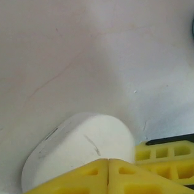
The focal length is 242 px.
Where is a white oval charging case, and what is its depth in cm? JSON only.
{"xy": [80, 143], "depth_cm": 11.1}
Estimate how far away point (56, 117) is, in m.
0.133
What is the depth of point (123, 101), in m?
0.160
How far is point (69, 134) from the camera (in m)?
0.112
